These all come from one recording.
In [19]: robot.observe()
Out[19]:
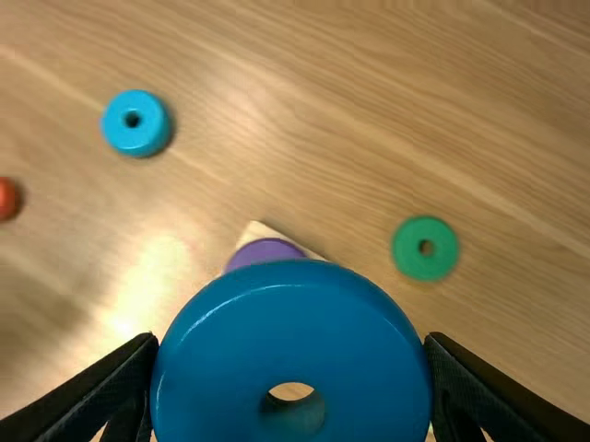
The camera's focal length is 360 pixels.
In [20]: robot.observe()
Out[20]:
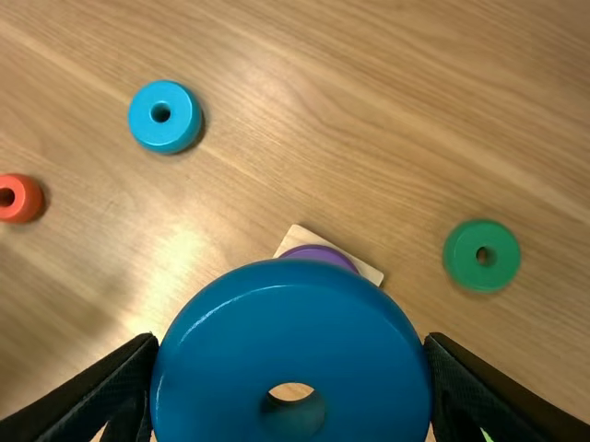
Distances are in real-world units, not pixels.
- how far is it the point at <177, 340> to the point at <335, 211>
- 23.9cm
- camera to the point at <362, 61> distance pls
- 31.4cm
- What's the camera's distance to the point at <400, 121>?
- 30.8cm
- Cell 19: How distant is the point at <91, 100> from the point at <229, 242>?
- 20.0cm
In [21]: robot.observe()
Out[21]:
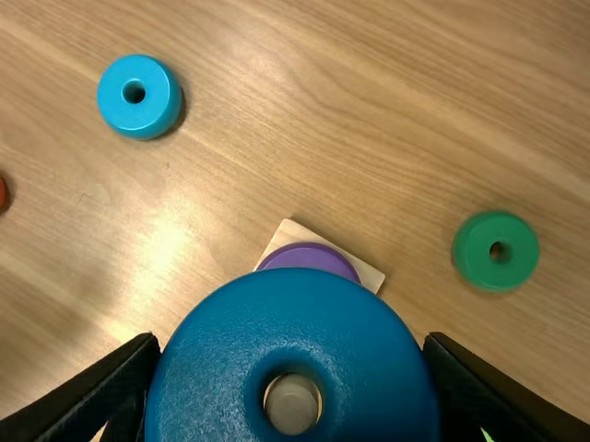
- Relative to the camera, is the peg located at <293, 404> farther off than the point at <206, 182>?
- nope
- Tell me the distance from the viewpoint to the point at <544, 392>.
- 26.5cm
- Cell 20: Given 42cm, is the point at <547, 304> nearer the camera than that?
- yep
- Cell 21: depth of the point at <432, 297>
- 27.0cm
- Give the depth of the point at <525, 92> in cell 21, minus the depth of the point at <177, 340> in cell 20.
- 18.9cm
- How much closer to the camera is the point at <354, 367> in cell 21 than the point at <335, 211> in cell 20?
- 23.1cm
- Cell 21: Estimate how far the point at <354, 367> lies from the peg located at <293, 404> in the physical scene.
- 1.5cm
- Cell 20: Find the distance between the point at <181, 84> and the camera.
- 32.2cm
